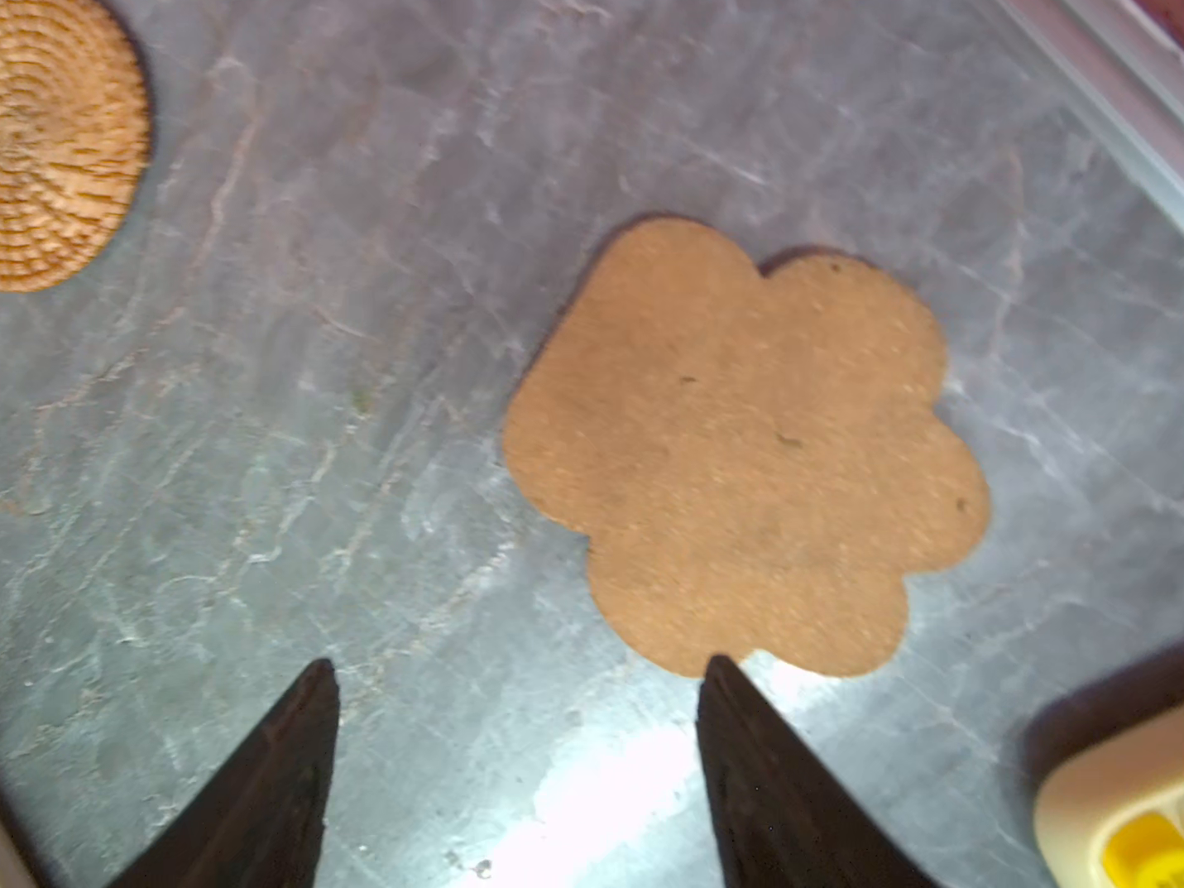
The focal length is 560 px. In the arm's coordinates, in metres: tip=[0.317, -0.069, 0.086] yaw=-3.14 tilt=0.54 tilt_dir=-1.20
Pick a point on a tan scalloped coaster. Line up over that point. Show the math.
Tan scalloped coaster: pixel (748, 453)
Where the gripper would land: (567, 569)
Error right in the image ~ 0.052 m
Error up in the image ~ 0.034 m
Image right, in the arm's axes = (cos(yaw), sin(yaw)) = (cos(-3.14), sin(-3.14)) = (-1.000, -0.002)
Image up, in the arm's axes = (-sin(yaw), cos(yaw)) = (0.002, -1.000)
Move = error right * image right + error up * image up = 0.052 * (-1.000, -0.002) + 0.034 * (0.002, -1.000) = (-0.052, -0.034) m
Target = tip + move = (0.317, -0.069) + (-0.052, -0.034) = (0.265, -0.103) m
Length of the move = sqrt((-0.052)**2 + (-0.034)**2) = 0.062 m
Lined up to begin with (within 0.02 m)? 0.062 >= 0.02, so no
